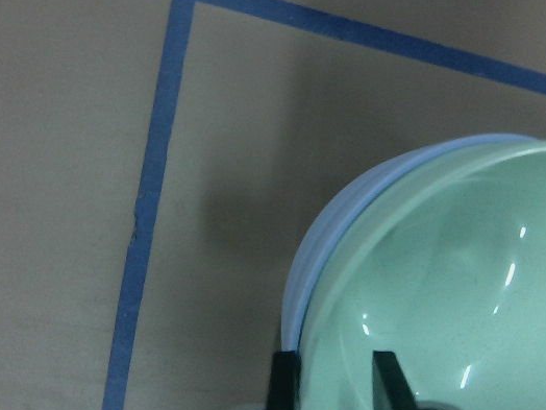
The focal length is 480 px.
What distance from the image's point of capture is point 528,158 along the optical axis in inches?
6.81

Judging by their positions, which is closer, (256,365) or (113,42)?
(113,42)

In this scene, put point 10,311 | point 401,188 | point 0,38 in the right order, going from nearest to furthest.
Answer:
point 401,188 < point 0,38 < point 10,311

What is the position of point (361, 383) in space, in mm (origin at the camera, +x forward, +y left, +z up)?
(207, -38, -77)

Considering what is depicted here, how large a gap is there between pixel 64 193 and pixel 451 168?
167mm

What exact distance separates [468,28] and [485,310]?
135mm

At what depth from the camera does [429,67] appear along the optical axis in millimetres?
231

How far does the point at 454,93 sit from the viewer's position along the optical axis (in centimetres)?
23.5

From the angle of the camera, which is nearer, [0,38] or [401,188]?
[401,188]

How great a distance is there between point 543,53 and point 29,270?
27.0 cm

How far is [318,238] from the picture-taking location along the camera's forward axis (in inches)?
7.20

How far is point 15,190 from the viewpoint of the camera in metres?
0.221

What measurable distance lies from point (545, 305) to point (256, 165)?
0.143 metres

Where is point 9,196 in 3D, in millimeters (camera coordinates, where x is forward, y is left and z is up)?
(221, 117, 4)

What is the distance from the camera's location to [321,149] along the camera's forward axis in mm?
231

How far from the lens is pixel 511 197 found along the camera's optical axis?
19.2 centimetres

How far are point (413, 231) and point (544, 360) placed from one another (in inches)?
3.08

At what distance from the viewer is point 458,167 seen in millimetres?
154

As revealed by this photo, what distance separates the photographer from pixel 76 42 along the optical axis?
212 mm

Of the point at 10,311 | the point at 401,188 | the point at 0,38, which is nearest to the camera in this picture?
the point at 401,188

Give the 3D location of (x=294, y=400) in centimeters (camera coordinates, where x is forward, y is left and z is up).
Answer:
(13.2, -0.6, -5.3)

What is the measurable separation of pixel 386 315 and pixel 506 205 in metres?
0.073

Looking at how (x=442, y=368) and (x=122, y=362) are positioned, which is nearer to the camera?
(x=442, y=368)
